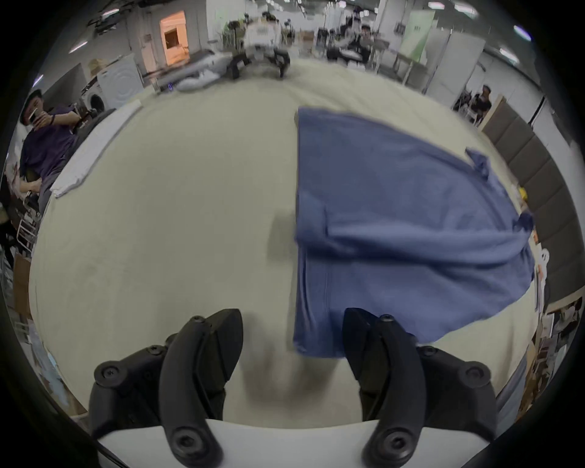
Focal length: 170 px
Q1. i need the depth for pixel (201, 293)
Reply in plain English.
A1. In this image, the depth of pixel (201, 293) is roughly 0.111 m.

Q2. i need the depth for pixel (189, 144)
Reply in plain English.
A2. In this image, the depth of pixel (189, 144) is roughly 0.179 m.

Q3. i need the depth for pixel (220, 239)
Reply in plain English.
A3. In this image, the depth of pixel (220, 239) is roughly 0.129 m.

